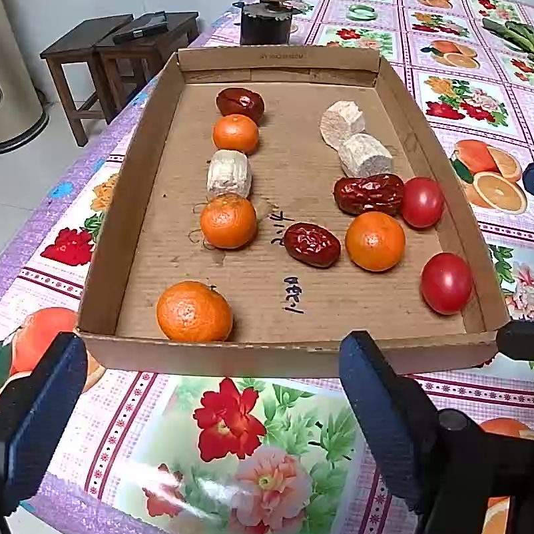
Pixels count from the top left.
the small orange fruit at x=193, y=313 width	0.035 m
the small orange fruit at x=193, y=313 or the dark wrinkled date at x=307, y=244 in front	the small orange fruit
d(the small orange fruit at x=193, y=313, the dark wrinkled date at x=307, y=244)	0.077 m
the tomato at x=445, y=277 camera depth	0.186 m
